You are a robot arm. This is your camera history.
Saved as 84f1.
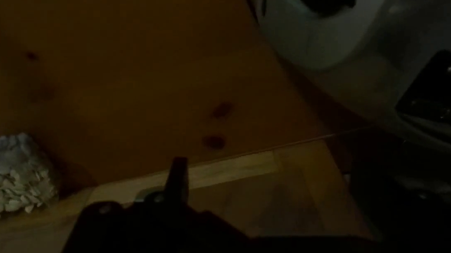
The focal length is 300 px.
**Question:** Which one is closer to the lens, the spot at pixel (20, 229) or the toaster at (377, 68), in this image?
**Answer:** The toaster at (377, 68)

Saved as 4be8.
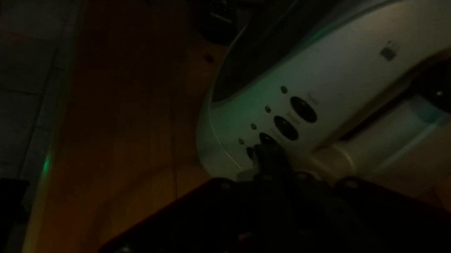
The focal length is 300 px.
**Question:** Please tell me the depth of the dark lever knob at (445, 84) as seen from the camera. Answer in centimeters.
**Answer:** 12.3 cm

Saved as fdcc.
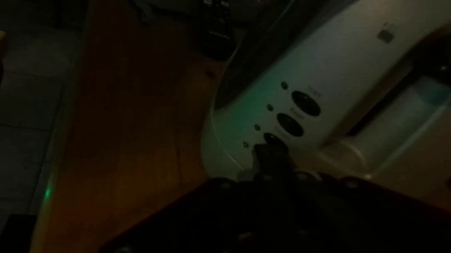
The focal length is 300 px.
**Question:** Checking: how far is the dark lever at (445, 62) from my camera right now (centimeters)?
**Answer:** 12.1 cm

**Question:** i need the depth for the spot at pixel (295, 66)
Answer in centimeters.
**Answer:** 15.3 cm

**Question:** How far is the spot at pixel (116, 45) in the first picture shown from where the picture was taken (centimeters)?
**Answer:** 31.8 cm

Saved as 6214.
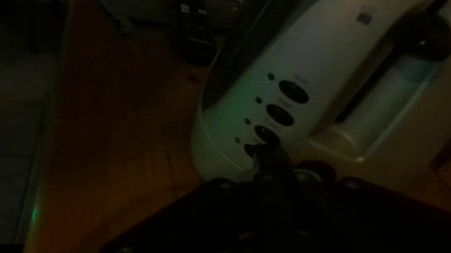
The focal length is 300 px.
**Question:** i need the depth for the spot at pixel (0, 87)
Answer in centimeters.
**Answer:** 123.8 cm

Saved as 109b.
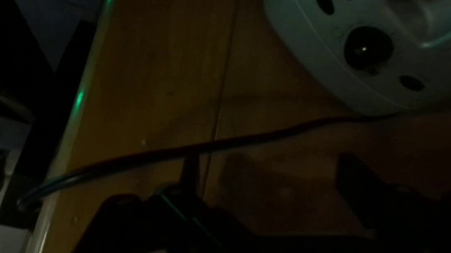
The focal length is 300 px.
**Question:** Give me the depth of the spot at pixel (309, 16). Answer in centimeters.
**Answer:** 18.9 cm

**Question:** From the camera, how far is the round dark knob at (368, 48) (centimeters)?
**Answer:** 17.5 cm

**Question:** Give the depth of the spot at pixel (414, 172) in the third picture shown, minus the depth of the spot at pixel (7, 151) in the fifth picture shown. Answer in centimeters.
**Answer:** -63.4 cm

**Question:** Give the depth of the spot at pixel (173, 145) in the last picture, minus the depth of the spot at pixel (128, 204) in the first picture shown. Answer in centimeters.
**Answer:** -21.9 cm

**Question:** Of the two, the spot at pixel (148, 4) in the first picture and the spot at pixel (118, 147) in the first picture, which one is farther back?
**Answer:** The spot at pixel (118, 147) in the first picture

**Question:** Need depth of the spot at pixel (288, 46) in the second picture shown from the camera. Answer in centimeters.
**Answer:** 16.7 cm

